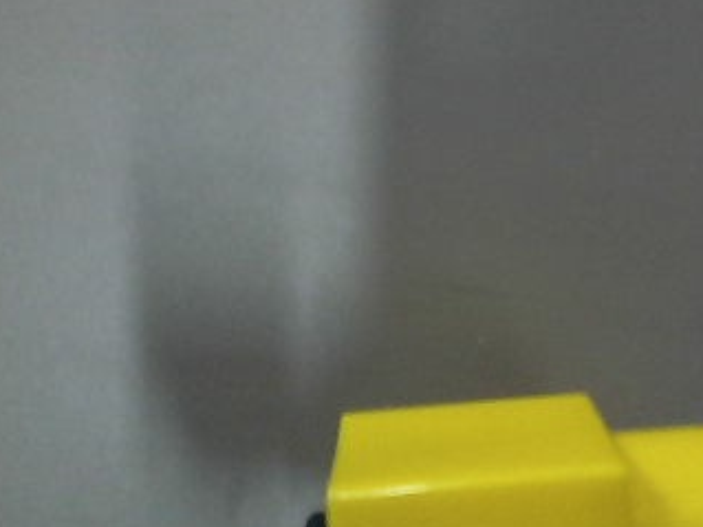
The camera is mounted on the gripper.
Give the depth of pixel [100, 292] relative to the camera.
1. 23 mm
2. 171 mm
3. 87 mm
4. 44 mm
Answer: 2
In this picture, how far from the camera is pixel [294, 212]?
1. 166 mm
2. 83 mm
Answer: 1
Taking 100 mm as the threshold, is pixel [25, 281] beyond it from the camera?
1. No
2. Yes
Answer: 2
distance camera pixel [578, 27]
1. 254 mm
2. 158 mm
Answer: 2
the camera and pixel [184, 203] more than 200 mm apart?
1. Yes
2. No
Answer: 2
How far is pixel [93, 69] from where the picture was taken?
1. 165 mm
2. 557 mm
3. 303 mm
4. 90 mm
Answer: 1
